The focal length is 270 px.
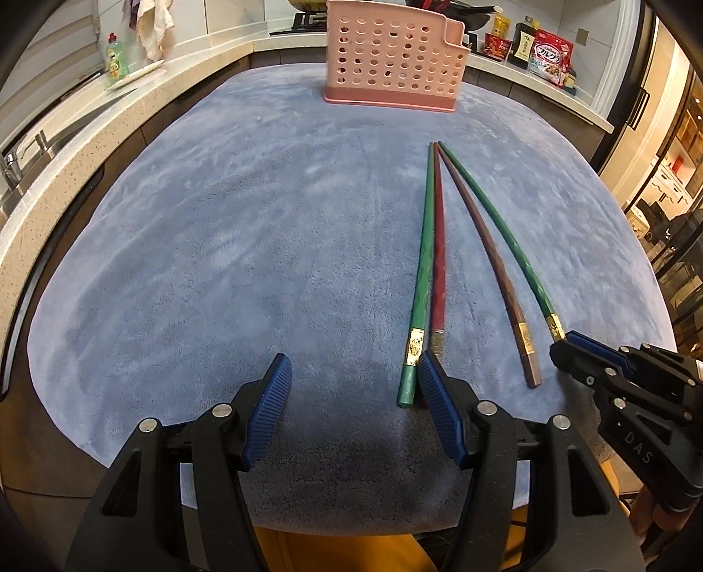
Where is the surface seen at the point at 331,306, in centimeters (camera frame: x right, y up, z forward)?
(-1.1, -1.1, 14.2)

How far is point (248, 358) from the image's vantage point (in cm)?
12.3

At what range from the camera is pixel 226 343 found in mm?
126

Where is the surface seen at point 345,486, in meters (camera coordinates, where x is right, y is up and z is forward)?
(-0.003, -0.089, 0.096)

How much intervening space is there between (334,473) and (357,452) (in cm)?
1.5

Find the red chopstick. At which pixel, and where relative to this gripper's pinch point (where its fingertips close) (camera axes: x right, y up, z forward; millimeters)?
(439,264), offset (53, 48, 29)

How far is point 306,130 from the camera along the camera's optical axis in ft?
0.783

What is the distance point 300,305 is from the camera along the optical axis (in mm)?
140

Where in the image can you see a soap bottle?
[117, 59]

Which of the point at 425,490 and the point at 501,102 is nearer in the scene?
the point at 425,490

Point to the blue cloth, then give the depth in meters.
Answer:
(220, 246), 0.156 meters

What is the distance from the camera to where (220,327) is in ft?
0.426

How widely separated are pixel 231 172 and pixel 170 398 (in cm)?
17.7

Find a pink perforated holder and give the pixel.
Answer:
(391, 48)

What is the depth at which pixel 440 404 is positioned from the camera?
84mm

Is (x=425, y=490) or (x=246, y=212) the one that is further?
(x=246, y=212)

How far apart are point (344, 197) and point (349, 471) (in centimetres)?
16.9

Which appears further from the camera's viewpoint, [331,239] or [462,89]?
[462,89]

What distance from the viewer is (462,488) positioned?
0.095m

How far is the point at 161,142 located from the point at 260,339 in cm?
29.6

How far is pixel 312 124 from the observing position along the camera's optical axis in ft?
0.812
